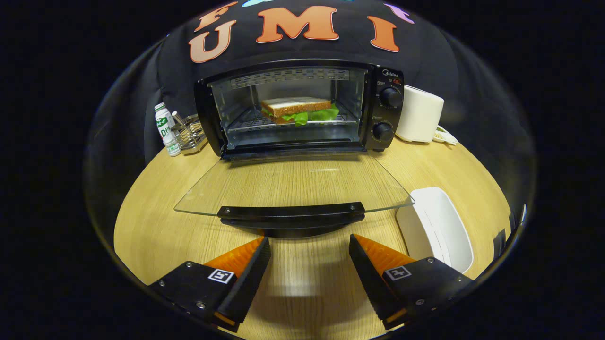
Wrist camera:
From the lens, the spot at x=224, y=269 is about 7.7 cm away.
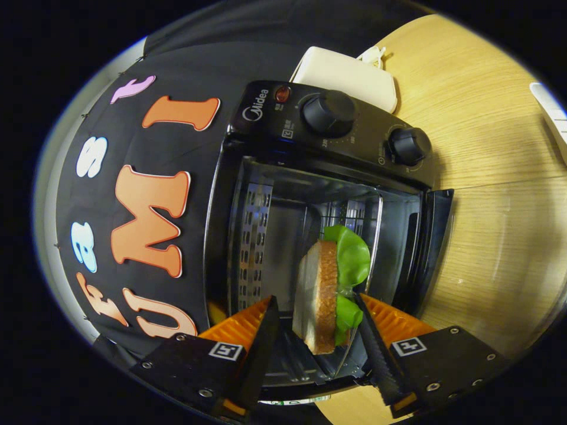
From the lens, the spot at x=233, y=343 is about 7.3 cm away.
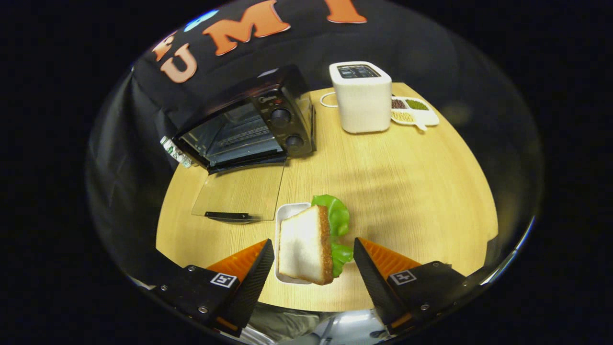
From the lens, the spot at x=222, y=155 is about 40.7 cm away.
